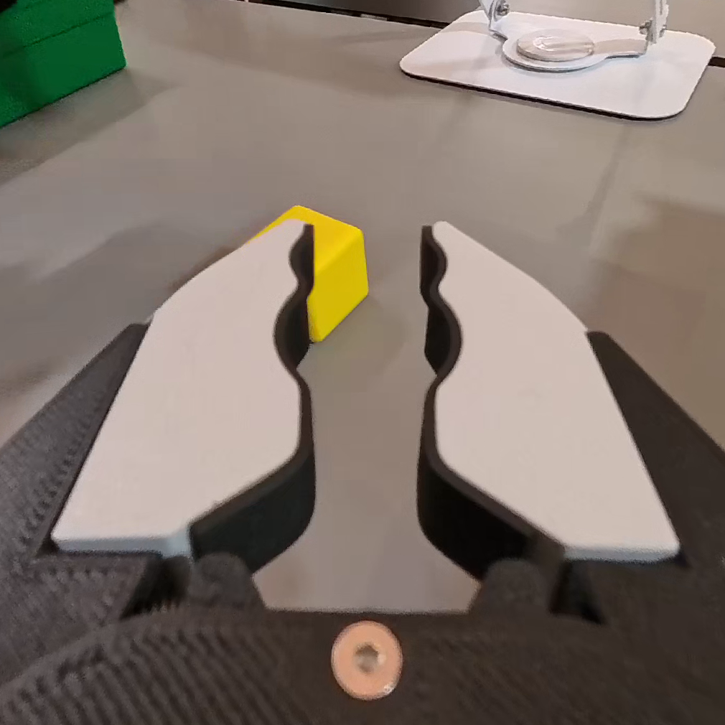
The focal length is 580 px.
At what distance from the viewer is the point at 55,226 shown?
34.5 centimetres

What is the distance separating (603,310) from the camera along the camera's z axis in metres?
0.267

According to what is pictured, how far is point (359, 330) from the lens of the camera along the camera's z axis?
272mm

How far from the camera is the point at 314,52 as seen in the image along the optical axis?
1.624 feet

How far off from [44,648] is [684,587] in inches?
2.51

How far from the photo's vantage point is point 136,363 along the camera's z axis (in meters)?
0.089

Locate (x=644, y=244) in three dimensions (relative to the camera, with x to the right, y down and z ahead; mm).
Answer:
(147, -65, 293)

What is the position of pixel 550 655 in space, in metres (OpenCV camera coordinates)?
(0.017, 0.025, 0.056)

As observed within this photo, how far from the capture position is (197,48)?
525 mm

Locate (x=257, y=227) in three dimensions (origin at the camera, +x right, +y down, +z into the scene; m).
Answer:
(-0.062, -0.083, 0.330)

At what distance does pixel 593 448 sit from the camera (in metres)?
0.078

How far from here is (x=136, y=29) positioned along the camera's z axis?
577 millimetres

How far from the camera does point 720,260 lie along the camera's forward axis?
0.280m
